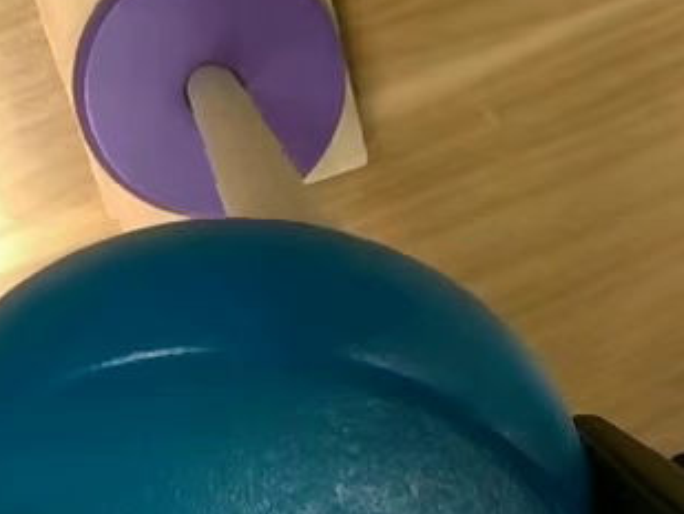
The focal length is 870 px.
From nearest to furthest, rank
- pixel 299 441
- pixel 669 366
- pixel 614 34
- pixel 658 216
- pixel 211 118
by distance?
1. pixel 299 441
2. pixel 211 118
3. pixel 614 34
4. pixel 658 216
5. pixel 669 366

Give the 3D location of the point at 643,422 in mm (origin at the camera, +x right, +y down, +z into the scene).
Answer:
(118, 64, 367)

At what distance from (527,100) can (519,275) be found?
0.065 metres

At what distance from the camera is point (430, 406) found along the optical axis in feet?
0.237

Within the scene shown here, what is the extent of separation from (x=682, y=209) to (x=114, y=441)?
0.989 ft

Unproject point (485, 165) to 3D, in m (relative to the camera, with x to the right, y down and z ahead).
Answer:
(0.049, -0.032, 0.308)

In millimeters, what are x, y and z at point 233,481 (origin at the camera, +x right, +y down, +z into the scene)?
(-9, 18, 73)

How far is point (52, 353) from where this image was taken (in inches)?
2.75

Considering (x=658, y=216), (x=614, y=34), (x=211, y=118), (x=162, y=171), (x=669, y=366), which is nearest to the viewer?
(x=211, y=118)

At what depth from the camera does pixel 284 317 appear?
0.071 metres

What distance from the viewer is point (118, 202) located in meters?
0.266

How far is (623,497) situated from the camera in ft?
0.247

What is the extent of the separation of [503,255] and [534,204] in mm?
21

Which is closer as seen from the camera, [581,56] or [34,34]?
[34,34]

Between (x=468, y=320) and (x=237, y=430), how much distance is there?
23mm

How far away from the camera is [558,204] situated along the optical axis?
0.321m

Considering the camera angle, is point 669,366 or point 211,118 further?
point 669,366

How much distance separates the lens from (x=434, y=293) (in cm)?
8.0

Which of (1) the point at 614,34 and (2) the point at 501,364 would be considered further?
(1) the point at 614,34

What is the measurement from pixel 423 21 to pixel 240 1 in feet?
0.250

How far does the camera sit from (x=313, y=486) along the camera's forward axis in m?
0.073

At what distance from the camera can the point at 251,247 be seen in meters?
0.077
